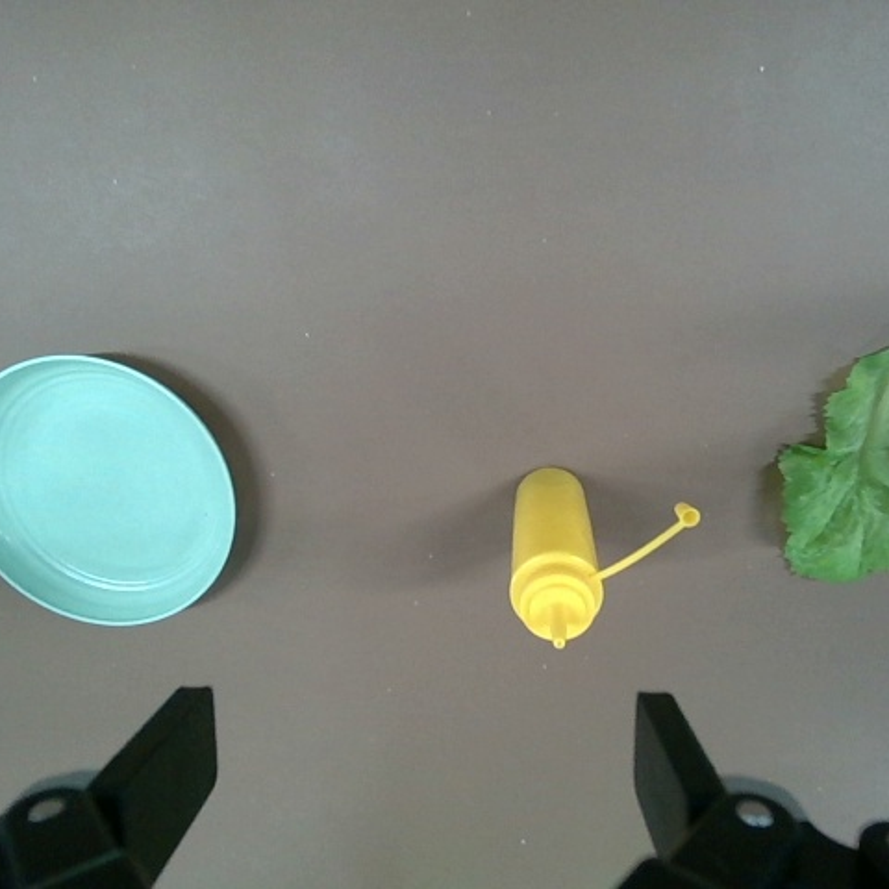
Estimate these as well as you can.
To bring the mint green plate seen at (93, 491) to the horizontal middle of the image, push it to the right.
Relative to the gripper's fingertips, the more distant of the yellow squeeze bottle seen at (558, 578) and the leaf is the leaf.
